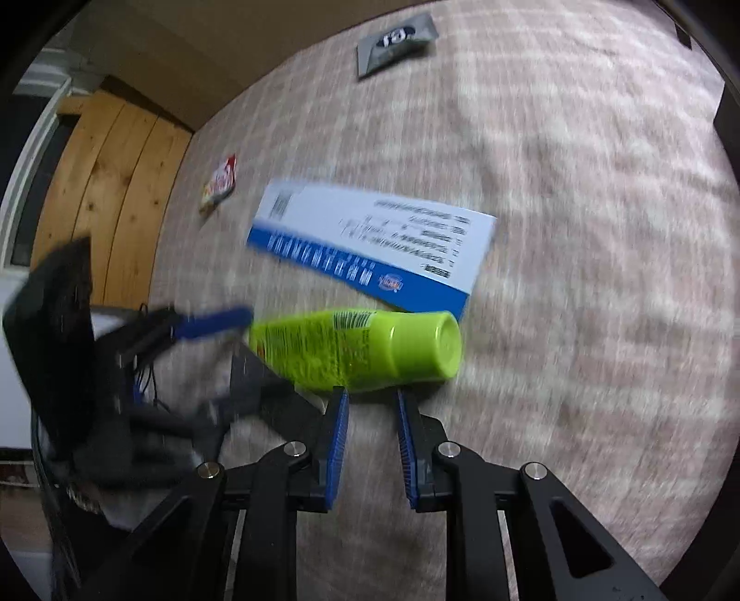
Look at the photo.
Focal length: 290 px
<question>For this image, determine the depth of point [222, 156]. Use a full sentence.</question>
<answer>The range from the camera to point [222, 156] is 10.9 inches.</answer>
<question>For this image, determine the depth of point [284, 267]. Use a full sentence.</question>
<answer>The range from the camera to point [284, 267] is 7.1 inches.</answer>
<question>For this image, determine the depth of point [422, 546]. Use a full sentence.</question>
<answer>The range from the camera to point [422, 546] is 4.4 inches.</answer>
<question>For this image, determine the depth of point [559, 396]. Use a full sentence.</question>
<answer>The range from the camera to point [559, 396] is 3.6 inches.</answer>
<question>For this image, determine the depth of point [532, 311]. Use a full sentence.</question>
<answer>The range from the camera to point [532, 311] is 4.1 inches.</answer>
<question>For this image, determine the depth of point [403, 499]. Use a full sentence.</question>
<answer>The range from the camera to point [403, 499] is 4.8 inches.</answer>
